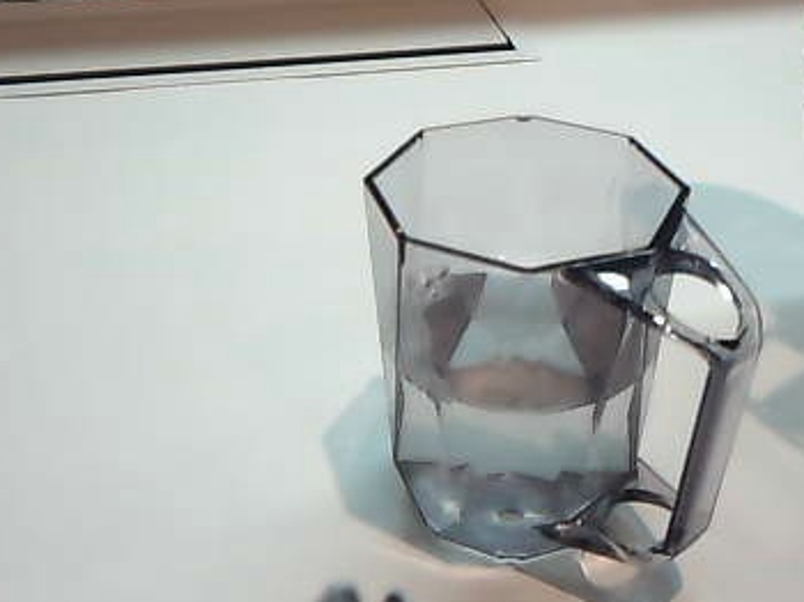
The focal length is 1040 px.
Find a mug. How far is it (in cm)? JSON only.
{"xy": [529, 341], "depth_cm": 25.4}
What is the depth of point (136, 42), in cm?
64.4
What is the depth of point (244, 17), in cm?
68.5
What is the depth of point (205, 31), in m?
0.66
